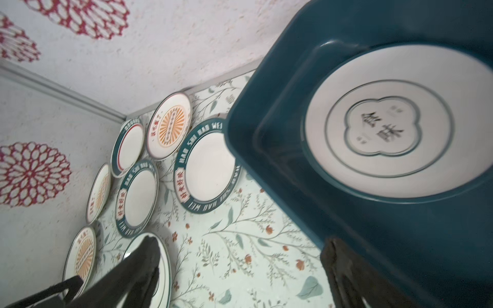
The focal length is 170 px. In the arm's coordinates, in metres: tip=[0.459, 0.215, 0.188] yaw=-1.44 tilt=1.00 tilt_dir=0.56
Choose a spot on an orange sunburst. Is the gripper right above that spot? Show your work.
Orange sunburst: pixel (172, 125)
Going straight down, the gripper lands at: (312, 236)
Error right in the picture: about -0.318 m
Error up in the picture: about 0.245 m
Picture right, in the arm's axes = (cos(yaw), sin(yaw)) = (cos(-1.44), sin(-1.44)) = (0.130, -0.991)
Picture up, in the arm's axes = (-sin(yaw), cos(yaw)) = (0.991, 0.130)
Move = error right * picture right + error up * picture up = -0.318 * (0.130, -0.991) + 0.245 * (0.991, 0.130) = (0.201, 0.347) m
Target = tip + move = (0.459, 0.215) + (0.201, 0.347) = (0.660, 0.562) m
Distance to move = sqrt(0.201^2 + 0.347^2) = 0.401 m
Lined up (within 0.02 m)? 0.401 >= 0.02, so no
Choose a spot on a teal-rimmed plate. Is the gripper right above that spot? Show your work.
Teal-rimmed plate: pixel (208, 168)
Going straight down, the gripper lands at: (312, 236)
Error right in the picture: about -0.185 m
Error up in the picture: about 0.114 m
Picture right, in the arm's axes = (cos(yaw), sin(yaw)) = (cos(-1.44), sin(-1.44)) = (0.130, -0.991)
Picture up, in the arm's axes = (-sin(yaw), cos(yaw)) = (0.991, 0.130)
Move = error right * picture right + error up * picture up = -0.185 * (0.130, -0.991) + 0.114 * (0.991, 0.130) = (0.089, 0.198) m
Target = tip + move = (0.459, 0.215) + (0.089, 0.198) = (0.548, 0.413) m
Distance to move = sqrt(0.089^2 + 0.198^2) = 0.217 m
Lined up (within 0.02 m)? 0.217 >= 0.02, so no
